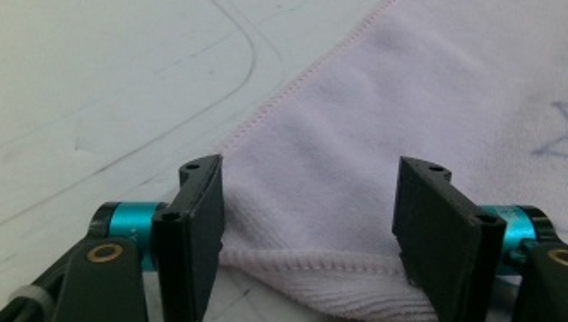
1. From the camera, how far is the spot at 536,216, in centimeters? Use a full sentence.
In this image, the depth of the spot at 536,216 is roughly 7.8 cm.
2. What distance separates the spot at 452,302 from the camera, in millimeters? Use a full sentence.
From the viewpoint of this photo, the spot at 452,302 is 69 mm away.
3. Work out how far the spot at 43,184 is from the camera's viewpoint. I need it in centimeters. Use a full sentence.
In this image, the depth of the spot at 43,184 is roughly 10.6 cm.
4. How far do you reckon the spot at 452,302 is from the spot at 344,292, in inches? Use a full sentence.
Measured point to point, the spot at 452,302 and the spot at 344,292 are 0.9 in apart.
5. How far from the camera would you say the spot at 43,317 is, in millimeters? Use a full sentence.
The spot at 43,317 sits 61 mm from the camera.
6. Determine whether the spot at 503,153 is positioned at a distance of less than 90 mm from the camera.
No
